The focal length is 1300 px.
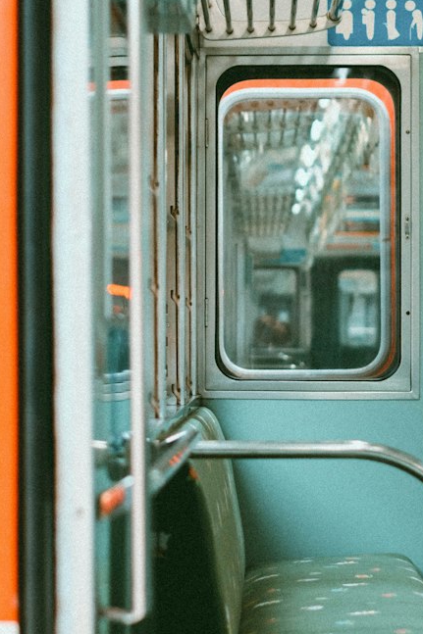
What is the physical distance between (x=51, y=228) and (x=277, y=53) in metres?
3.02

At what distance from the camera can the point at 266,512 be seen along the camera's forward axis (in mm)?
4532

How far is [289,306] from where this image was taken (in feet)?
15.0

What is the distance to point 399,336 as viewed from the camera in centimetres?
454

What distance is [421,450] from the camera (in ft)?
14.7

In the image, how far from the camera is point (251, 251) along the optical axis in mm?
4582

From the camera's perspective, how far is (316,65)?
4545mm

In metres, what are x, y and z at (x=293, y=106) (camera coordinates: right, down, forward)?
(0.29, -0.75, 4.59)

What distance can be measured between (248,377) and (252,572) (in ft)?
2.19

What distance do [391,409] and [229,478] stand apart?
753 millimetres

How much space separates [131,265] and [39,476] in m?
0.37

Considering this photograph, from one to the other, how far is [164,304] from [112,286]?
4.86 ft

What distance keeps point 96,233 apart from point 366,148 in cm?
299

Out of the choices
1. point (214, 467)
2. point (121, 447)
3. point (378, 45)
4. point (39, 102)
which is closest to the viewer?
point (39, 102)

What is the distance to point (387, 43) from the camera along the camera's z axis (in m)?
4.50

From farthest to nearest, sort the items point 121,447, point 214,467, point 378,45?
point 378,45 → point 214,467 → point 121,447

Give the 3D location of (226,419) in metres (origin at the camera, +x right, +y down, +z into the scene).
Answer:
(0.05, 0.36, 4.54)

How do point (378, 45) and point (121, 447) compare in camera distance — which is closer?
point (121, 447)

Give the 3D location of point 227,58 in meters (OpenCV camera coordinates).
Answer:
(0.06, -0.91, 4.54)

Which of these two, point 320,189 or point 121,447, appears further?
point 320,189

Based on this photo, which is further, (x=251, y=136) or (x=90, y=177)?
(x=251, y=136)

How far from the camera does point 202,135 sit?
4.56m

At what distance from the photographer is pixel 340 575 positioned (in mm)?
4047
